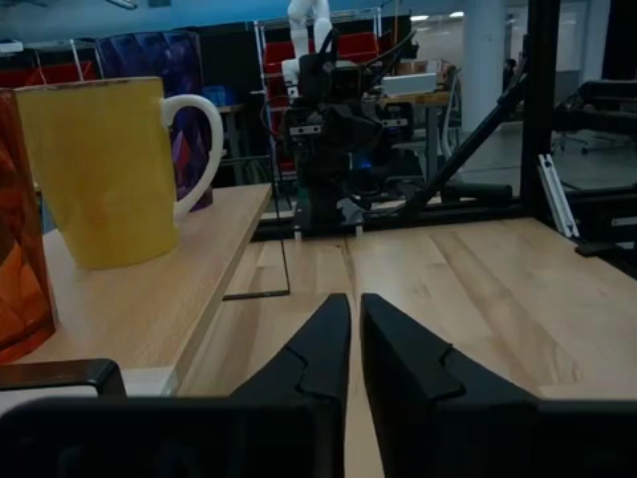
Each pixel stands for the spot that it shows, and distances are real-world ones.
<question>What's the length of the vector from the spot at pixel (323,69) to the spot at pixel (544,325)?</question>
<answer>Around 441 mm, point to point.</answer>
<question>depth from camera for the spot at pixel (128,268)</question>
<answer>Approximately 291 mm.</answer>
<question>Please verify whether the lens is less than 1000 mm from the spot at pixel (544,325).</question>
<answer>yes</answer>
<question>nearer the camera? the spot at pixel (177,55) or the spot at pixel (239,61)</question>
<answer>Should be the spot at pixel (177,55).</answer>
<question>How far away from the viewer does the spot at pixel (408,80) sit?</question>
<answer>Looks like 2680 mm.</answer>
